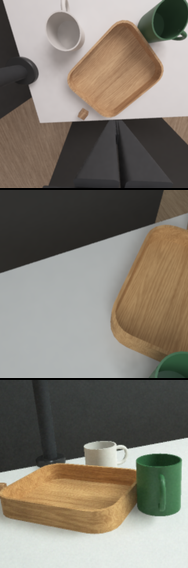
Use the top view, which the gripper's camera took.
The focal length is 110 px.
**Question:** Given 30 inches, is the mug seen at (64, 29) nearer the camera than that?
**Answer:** yes

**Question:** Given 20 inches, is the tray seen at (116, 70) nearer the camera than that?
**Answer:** yes

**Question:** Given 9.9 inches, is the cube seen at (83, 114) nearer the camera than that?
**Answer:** no

